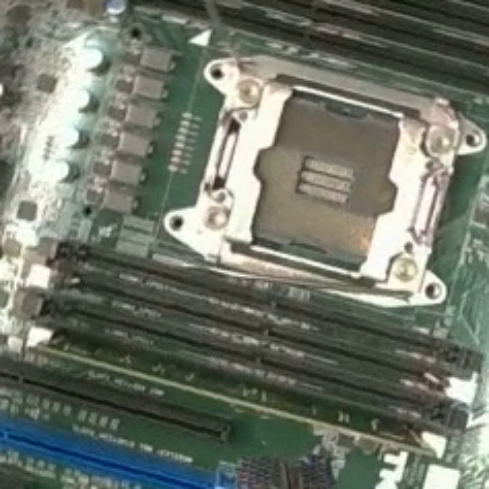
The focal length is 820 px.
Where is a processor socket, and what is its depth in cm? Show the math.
Position in the image: (318, 166)
Edges: (210, 153), (440, 211)
Span in the image = √((440 - 210)² + (211 - 153)²) = 237 px
Real span ≈ 8.4 cm
Distance from the camera = focal length · real span / span in the image = 820 · 8.4 / 237 = 29.1 cm
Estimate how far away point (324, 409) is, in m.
0.292
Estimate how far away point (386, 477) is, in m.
0.292
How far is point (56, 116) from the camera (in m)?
0.295
